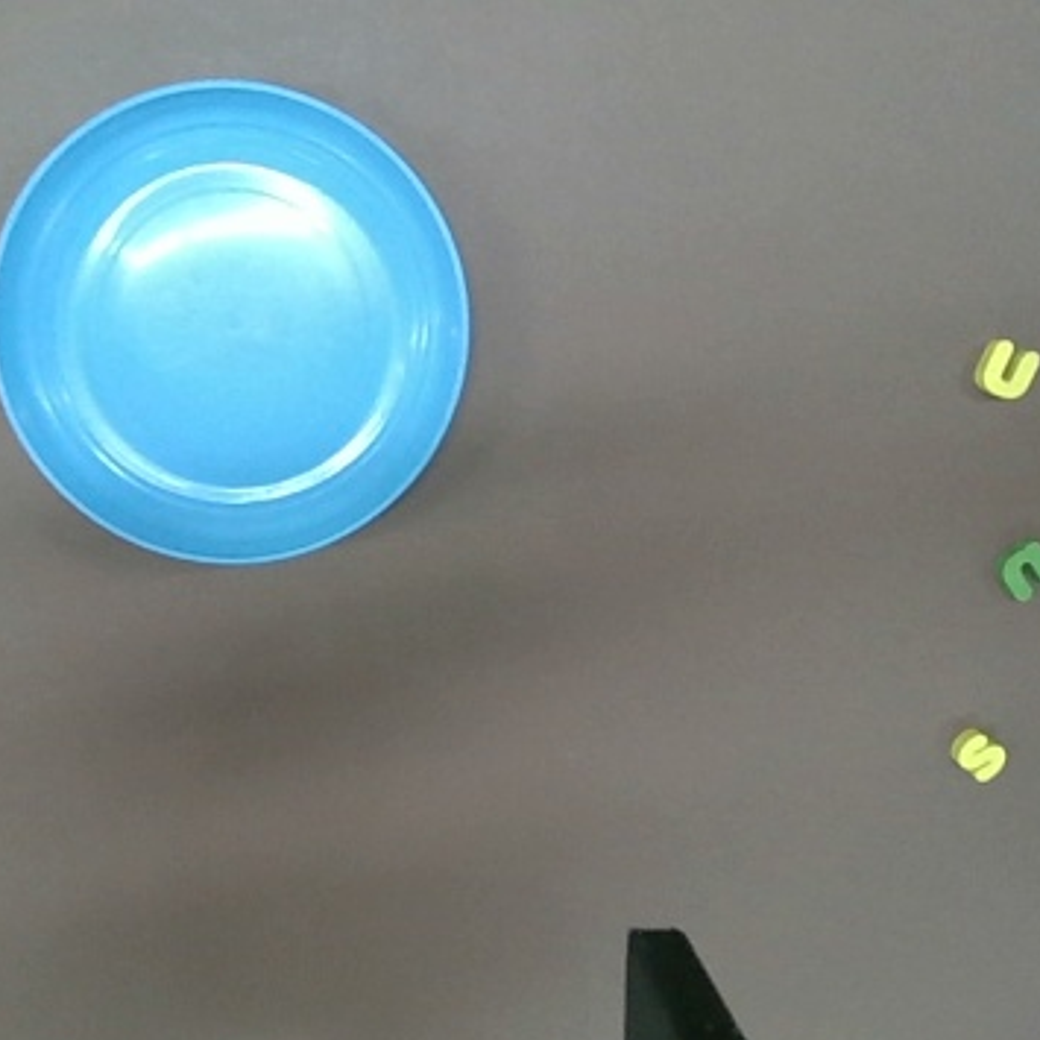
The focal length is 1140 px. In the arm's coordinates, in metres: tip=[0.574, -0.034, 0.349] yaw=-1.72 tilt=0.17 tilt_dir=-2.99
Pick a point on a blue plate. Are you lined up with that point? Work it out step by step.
Blue plate: pixel (229, 300)
Going straight down, the gripper lands at: (300, 472)
Gap right in the picture: about -0.027 m
Gap up in the picture: about 0.075 m
Picture right, in the arm's axes = (cos(yaw), sin(yaw)) = (cos(-1.72), sin(-1.72)) = (-0.149, -0.989)
Picture up, in the arm's axes = (-sin(yaw), cos(yaw)) = (0.989, -0.149)
Move = gap right * picture right + gap up * picture up = -0.027 * (-0.149, -0.989) + 0.075 * (0.989, -0.149) = (0.078, 0.016) m
Target = tip + move = (0.574, -0.034) + (0.078, 0.016) = (0.652, -0.018) m
Length of the move = sqrt(0.078^2 + 0.016^2) = 0.080 m
Lined up (within 0.02 m)? 0.080 >= 0.02, so no
